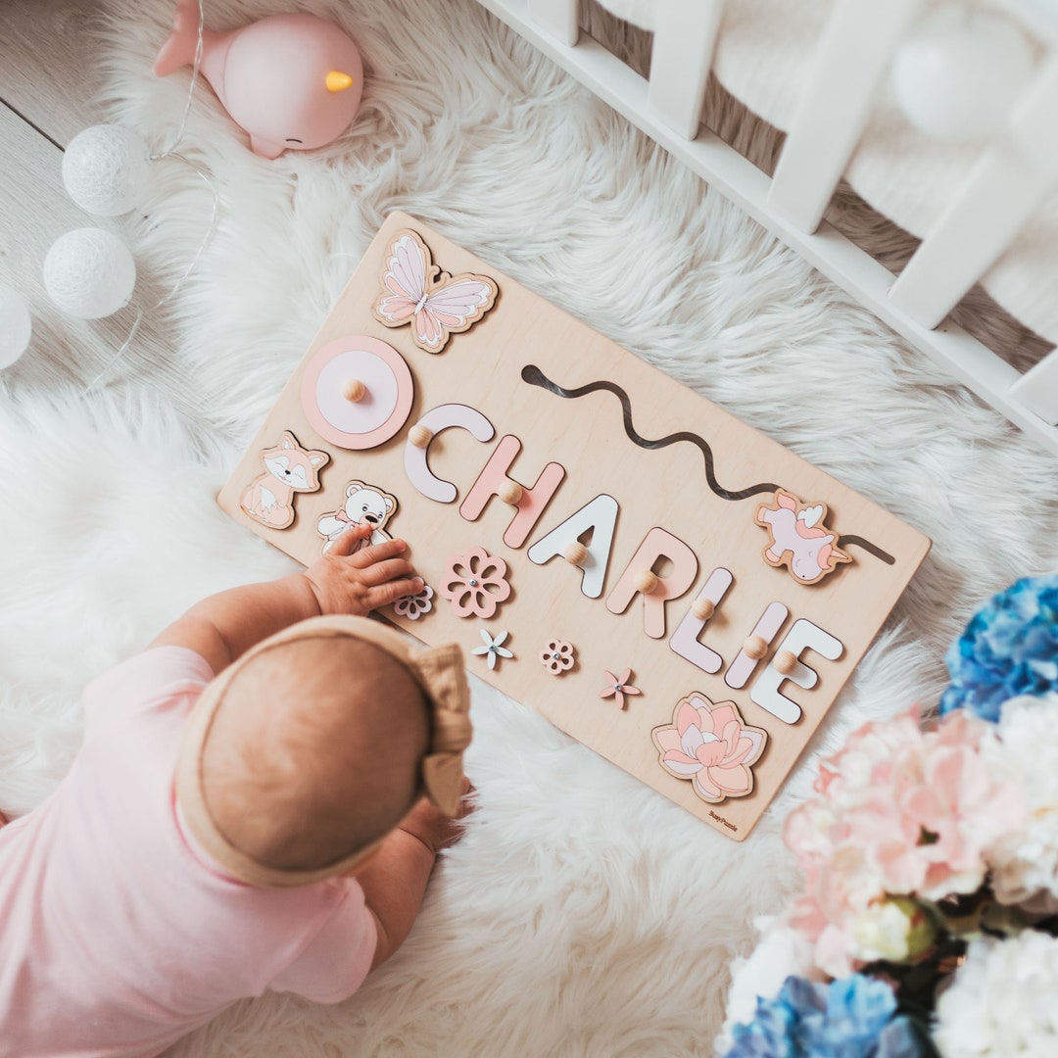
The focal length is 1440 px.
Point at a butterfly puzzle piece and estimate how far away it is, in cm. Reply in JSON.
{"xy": [430, 294], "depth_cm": 97.8}
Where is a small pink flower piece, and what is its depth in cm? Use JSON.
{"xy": [710, 748], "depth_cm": 95.1}
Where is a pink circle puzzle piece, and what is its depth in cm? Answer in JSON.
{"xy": [373, 400], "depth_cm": 98.1}
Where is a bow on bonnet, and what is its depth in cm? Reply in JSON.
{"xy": [445, 723], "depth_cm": 76.3}
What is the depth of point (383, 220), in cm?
101.1
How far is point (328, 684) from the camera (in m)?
0.751
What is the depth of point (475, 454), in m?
0.977
